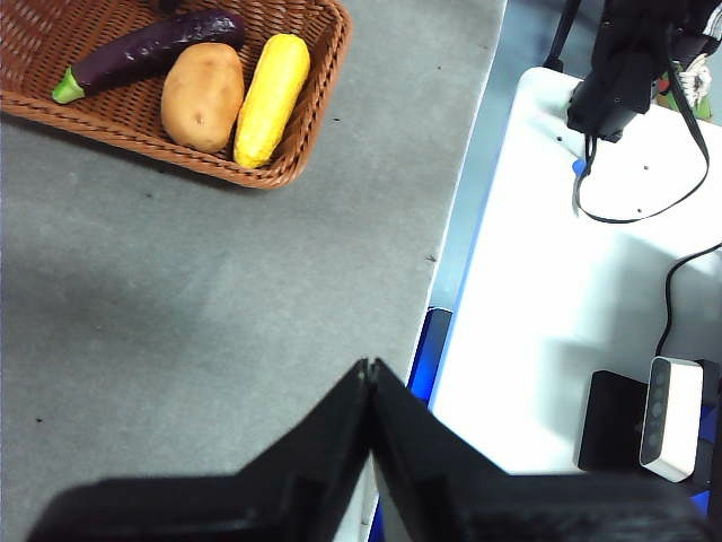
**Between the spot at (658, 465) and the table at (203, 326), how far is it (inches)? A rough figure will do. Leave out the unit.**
14

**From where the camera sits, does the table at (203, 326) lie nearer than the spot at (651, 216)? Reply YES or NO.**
YES

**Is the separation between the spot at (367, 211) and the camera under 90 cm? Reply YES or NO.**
YES

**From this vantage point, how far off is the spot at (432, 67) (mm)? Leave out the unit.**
521

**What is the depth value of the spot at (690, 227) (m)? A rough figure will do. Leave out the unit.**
0.54

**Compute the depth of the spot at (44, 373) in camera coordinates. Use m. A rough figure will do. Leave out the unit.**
0.39

